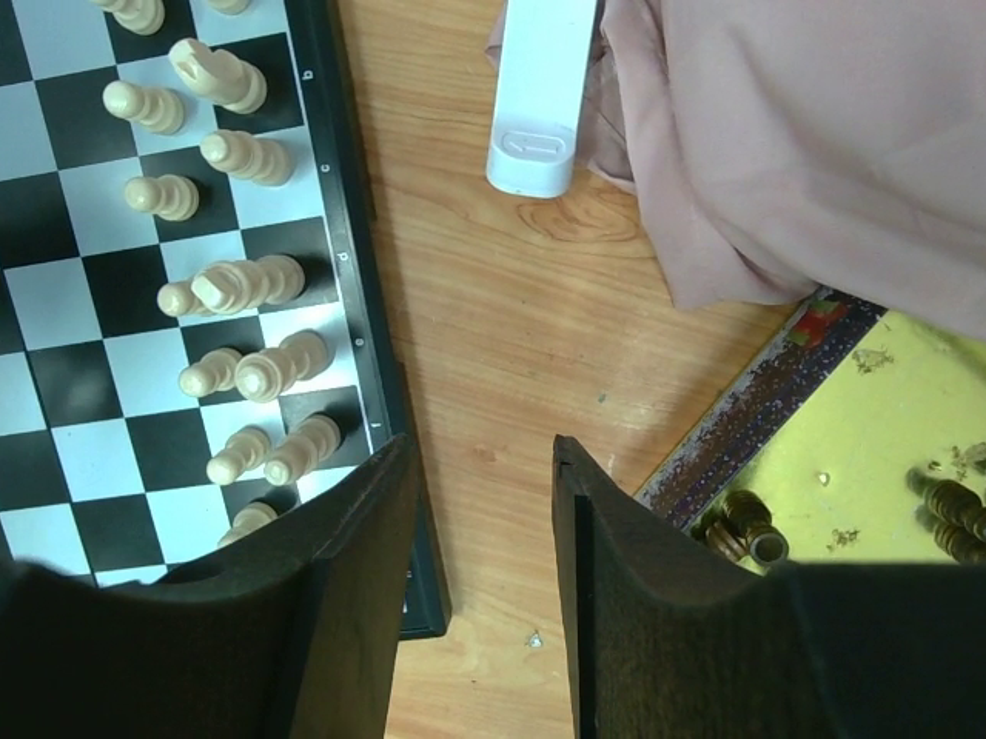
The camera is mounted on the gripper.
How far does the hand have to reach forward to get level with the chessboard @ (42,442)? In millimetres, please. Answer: 64 millimetres
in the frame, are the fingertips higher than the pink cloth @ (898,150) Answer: no
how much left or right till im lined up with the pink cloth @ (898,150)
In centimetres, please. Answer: right by 9.4 centimetres
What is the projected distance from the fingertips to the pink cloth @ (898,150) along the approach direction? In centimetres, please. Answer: 5.3 centimetres
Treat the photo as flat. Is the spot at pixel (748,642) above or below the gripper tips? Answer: below
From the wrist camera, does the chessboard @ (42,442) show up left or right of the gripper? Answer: left
